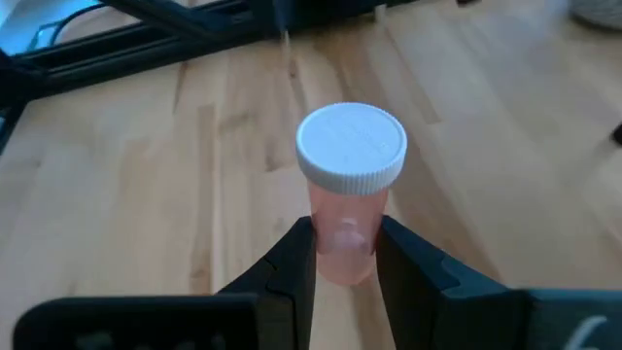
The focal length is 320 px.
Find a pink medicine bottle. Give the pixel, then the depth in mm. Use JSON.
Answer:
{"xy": [347, 194], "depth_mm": 73}

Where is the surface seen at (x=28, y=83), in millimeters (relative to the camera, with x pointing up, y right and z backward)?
(103, -323, -349)

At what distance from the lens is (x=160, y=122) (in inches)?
12.11

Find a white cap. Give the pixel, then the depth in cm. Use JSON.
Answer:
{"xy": [351, 146], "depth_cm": 7.2}

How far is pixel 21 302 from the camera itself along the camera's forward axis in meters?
0.224

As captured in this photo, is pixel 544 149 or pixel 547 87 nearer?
pixel 544 149

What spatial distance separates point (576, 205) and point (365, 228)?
18.6 centimetres

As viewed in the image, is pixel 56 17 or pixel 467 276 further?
pixel 56 17

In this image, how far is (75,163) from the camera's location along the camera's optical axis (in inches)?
11.65

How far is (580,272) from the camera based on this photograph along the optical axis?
6.97 inches

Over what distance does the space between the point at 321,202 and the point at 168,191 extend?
0.709ft

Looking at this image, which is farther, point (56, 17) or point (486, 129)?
point (56, 17)

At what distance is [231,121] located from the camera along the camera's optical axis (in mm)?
292

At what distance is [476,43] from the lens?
29.4cm

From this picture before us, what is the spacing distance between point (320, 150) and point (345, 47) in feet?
0.924

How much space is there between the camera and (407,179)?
22.8cm

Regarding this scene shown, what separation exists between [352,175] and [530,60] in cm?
28.9

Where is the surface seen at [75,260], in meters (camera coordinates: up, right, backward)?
(-0.065, -0.184, -0.237)

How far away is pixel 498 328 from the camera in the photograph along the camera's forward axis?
0.044m
